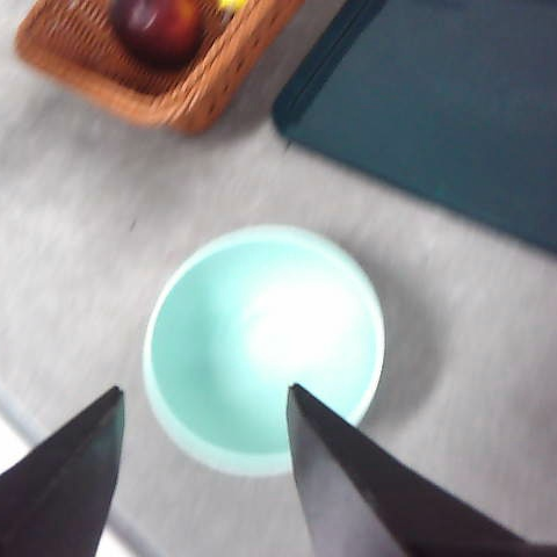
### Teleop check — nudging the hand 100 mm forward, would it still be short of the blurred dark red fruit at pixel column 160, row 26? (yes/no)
yes

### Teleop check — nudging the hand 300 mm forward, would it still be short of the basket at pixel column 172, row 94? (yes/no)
no

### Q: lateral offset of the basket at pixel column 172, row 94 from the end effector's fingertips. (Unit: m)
0.019 m left

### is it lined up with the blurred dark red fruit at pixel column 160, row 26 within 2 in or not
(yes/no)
no

